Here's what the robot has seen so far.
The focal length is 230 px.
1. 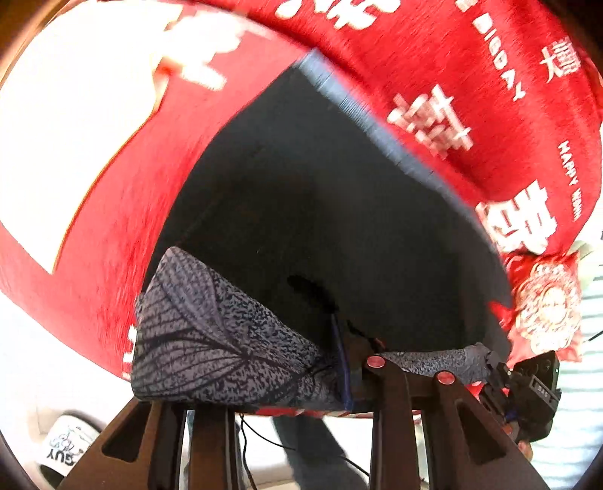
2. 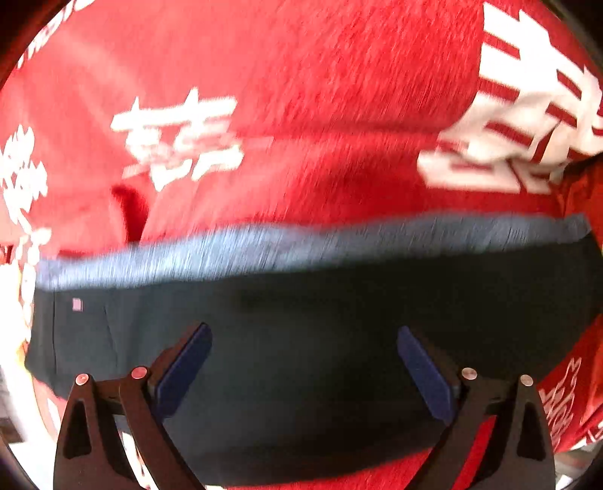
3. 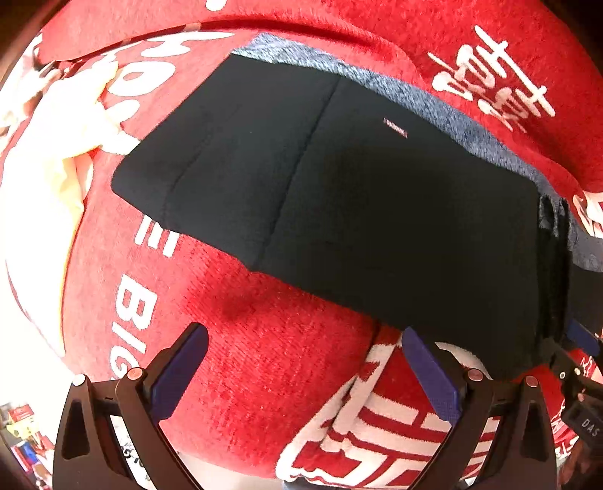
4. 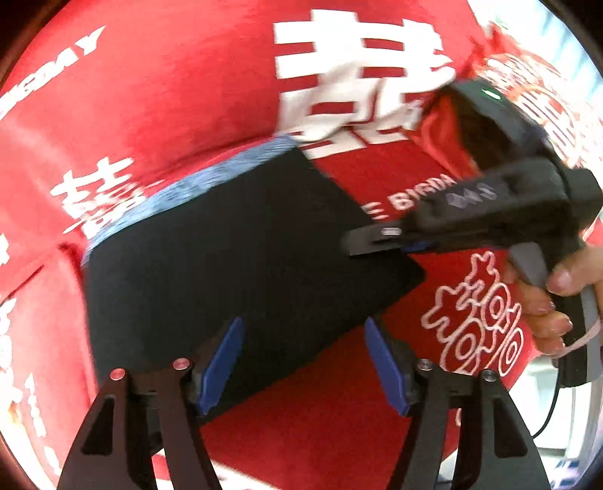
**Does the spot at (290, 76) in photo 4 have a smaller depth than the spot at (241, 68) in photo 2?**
No.

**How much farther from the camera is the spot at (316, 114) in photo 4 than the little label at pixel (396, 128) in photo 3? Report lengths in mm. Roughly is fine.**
157mm.

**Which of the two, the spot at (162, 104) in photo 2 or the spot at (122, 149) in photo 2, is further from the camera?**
The spot at (122, 149) in photo 2.

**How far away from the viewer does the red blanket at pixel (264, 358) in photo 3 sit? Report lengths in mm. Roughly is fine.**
139mm.

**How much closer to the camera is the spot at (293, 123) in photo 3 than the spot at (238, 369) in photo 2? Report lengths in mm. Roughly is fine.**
39mm.

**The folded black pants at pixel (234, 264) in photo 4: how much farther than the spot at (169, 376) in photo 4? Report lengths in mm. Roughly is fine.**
103mm.

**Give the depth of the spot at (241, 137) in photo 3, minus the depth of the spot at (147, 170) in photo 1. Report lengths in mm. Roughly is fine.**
-41mm.

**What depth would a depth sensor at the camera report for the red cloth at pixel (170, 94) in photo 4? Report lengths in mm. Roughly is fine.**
190mm.

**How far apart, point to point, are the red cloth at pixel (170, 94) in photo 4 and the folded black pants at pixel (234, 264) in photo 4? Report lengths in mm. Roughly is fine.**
222mm.

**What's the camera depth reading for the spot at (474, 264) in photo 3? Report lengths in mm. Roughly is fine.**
135mm.

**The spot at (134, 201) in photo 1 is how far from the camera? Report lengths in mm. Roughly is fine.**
161mm.

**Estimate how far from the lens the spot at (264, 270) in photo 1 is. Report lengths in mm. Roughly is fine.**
160mm.

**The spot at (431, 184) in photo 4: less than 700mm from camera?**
Yes.

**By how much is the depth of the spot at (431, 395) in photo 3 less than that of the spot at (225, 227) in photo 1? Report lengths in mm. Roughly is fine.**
78mm.

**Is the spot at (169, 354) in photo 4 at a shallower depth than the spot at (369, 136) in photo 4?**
Yes.

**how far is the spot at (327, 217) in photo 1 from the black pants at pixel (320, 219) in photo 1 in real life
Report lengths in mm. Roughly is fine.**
7mm.

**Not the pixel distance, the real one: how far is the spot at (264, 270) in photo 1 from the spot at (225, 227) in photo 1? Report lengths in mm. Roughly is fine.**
40mm.

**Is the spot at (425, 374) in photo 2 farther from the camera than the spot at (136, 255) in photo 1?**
No.

